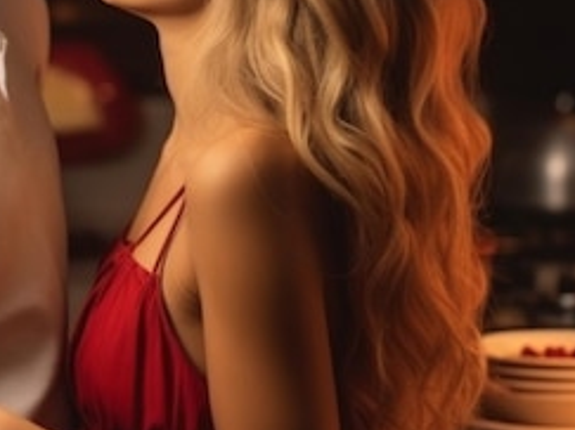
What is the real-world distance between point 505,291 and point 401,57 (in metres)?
1.37

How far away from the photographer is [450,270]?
84.0 inches

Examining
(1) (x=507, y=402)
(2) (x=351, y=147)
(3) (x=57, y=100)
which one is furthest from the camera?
(3) (x=57, y=100)

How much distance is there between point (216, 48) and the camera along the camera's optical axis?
1988 millimetres

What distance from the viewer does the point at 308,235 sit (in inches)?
75.6

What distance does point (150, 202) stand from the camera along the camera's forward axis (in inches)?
83.5

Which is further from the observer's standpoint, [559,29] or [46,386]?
[559,29]

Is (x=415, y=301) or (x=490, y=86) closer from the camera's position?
(x=415, y=301)

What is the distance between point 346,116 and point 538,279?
142 centimetres

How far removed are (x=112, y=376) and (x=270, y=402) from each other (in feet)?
0.60

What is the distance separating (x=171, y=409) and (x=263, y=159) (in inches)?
9.0

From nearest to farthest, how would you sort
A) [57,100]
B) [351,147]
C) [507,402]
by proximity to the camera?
1. [351,147]
2. [507,402]
3. [57,100]

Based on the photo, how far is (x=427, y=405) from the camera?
2.13m

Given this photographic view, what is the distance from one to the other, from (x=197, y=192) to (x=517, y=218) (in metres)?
1.81

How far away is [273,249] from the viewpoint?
1890 millimetres

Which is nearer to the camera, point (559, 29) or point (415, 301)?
point (415, 301)

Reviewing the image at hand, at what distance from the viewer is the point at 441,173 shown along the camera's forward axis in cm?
208

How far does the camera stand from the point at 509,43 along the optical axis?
4.01 m

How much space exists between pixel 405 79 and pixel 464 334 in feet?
0.82

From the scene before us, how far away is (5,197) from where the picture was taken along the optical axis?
1958 mm

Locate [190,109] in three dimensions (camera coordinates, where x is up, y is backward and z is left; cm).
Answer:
(8, -202, 8)

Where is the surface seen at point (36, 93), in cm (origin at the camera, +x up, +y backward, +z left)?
(10, -215, 21)

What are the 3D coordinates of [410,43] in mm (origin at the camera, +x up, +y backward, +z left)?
(137, -2035, -98)
